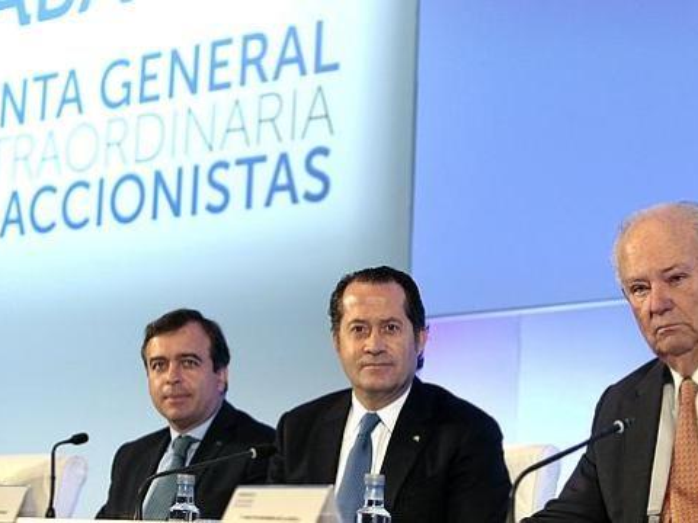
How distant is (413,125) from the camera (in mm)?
8705

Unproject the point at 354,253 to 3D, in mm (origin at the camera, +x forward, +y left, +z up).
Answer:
(8942, -17, 26)

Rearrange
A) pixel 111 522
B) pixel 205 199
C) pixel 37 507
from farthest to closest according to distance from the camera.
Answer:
pixel 205 199 > pixel 37 507 > pixel 111 522

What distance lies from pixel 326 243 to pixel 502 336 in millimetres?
1090

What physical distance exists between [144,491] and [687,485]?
1476 millimetres

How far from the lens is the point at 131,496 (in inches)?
302

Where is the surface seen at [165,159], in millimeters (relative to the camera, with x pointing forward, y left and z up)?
(9807, 656, 366)

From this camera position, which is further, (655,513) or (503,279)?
(503,279)

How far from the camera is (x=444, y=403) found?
6429mm

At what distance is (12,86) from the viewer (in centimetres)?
1072

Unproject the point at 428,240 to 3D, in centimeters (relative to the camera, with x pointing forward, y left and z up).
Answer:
(853, -25, 7)

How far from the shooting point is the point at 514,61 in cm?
834

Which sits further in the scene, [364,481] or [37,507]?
[37,507]

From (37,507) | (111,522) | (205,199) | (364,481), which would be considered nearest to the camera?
(111,522)

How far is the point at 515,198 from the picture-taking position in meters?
8.17

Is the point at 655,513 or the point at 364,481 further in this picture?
the point at 364,481

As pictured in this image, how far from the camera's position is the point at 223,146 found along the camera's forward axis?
9.55 metres

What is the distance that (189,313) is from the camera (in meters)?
7.94

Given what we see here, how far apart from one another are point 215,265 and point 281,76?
2.40 ft

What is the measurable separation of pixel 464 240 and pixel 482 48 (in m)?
0.61

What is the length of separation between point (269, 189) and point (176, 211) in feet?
1.87

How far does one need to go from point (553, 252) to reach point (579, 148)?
0.31 metres

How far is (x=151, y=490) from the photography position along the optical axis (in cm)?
740
